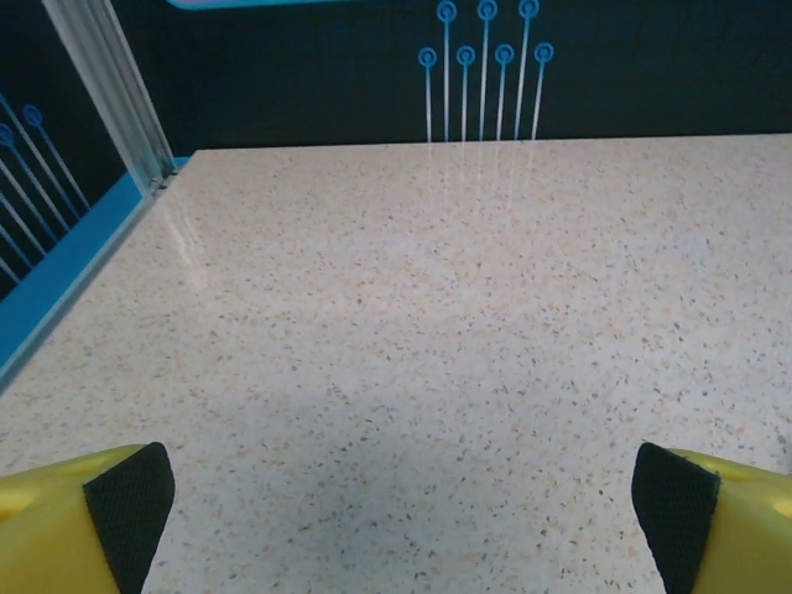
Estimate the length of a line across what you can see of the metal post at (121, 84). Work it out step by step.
True size ~ 5.4 cm
Opposite edges: (92, 99), (140, 76)
Size in the image = sqrt((140 - 92)**2 + (99 - 76)**2) = 53 px
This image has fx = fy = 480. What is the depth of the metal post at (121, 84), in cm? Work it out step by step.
Distance = focal length * true size / size in the image = 480 * 5.4 / 53 = 48.9 cm
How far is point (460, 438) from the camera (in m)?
0.262
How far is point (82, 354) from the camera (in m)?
0.327
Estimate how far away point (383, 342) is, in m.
0.318
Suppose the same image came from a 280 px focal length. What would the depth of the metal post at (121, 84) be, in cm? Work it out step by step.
Distance = focal length * true size / size in the image = 280 * 5.4 / 53 = 28.5 cm
